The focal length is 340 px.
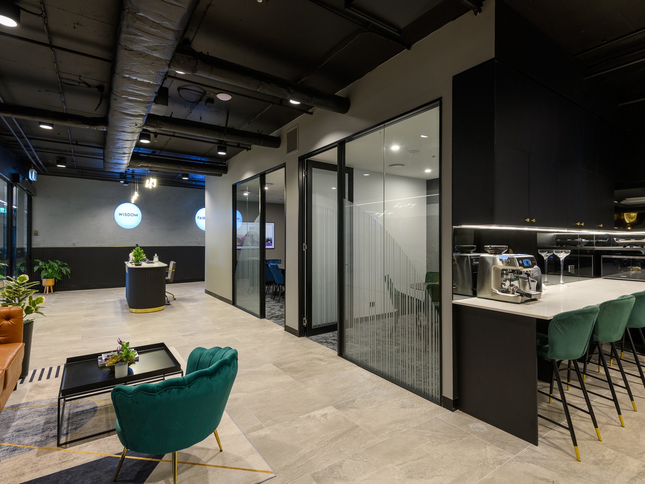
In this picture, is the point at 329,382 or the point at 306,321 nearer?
the point at 329,382

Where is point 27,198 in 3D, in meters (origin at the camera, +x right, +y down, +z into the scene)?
(-8.47, -1.24, 9.77)

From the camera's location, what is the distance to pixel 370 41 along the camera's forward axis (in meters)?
3.35

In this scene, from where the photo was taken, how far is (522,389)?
2.52 metres

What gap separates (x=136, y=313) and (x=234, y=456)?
578 centimetres

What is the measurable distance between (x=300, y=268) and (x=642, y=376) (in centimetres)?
407

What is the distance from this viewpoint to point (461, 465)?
2.22m

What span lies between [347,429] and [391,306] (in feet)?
4.54

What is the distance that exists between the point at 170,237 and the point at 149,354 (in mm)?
9647

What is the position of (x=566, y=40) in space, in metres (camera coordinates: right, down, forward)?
(2.34, -1.94, 3.27)

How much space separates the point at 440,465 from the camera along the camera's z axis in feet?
7.29

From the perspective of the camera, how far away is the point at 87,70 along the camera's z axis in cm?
406

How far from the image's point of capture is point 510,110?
9.23 feet

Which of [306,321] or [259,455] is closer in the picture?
[259,455]

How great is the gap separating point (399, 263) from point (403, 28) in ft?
7.34

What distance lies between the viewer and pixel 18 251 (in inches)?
334

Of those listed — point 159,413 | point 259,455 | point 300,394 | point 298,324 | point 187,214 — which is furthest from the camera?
point 187,214

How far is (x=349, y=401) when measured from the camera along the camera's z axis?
3.15m

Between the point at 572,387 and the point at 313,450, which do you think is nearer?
the point at 313,450

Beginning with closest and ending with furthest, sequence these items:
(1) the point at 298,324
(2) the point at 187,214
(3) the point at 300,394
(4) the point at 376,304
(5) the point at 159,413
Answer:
(5) the point at 159,413, (3) the point at 300,394, (4) the point at 376,304, (1) the point at 298,324, (2) the point at 187,214

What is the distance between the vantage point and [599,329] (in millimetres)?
2813

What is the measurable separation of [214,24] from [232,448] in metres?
3.54

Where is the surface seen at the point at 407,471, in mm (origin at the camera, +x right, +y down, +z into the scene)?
(539, 1463, 2175)
